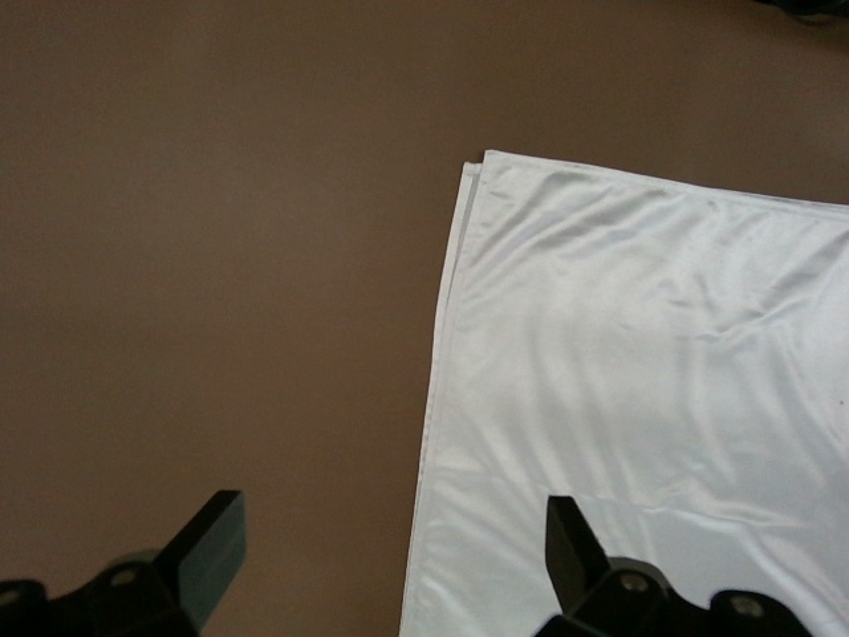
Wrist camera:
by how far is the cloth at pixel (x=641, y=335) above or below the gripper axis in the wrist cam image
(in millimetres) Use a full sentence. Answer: To line the gripper up with the cloth at pixel (x=641, y=335) in its own frame, it must move 17 mm up.
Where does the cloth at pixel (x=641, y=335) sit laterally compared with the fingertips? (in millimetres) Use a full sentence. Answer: Taken left-right from the claw, the cloth at pixel (x=641, y=335) is located 235 mm right.
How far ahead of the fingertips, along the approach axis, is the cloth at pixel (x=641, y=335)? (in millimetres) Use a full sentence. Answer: The fingertips would draw level with the cloth at pixel (x=641, y=335) after a forward move of 383 mm.
